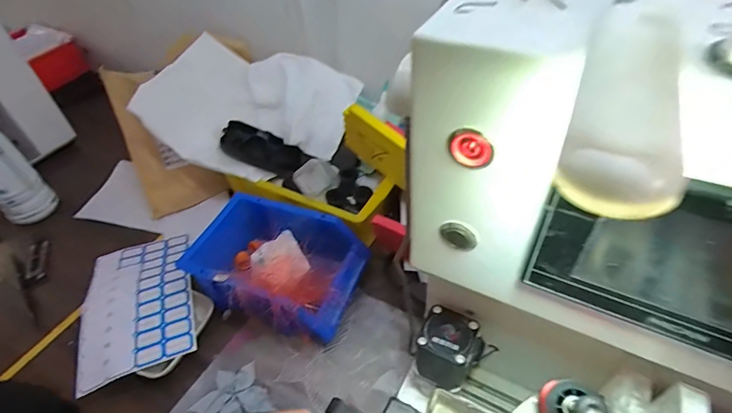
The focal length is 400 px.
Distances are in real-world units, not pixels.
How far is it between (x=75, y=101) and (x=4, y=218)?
35.9cm

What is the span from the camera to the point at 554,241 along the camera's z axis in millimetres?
183

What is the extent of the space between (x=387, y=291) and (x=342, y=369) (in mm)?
104

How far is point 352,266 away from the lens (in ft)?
1.512

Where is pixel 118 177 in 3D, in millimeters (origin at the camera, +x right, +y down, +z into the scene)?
(-408, -48, 660)

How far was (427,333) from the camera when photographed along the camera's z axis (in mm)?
319

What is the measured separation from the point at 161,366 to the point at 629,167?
455 millimetres

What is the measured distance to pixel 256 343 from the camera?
441mm

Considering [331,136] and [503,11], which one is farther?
[331,136]

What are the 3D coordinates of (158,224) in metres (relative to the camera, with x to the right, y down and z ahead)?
(-0.309, 0.027, 0.593)

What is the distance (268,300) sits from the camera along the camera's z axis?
1.279 ft

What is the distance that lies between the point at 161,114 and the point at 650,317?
58.8cm

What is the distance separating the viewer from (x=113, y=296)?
468 mm

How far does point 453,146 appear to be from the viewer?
0.182 m

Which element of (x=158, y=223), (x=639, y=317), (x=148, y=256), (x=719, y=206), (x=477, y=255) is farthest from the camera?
(x=158, y=223)

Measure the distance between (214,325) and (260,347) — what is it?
0.197ft

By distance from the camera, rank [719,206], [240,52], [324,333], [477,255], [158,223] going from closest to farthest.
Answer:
[719,206], [477,255], [324,333], [158,223], [240,52]

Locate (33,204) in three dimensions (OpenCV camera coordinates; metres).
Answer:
(-0.482, -0.003, 0.579)

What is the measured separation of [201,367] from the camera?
0.422 meters

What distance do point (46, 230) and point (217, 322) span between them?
33.6cm

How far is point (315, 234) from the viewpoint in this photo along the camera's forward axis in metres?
0.456

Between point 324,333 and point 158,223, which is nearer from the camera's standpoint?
point 324,333
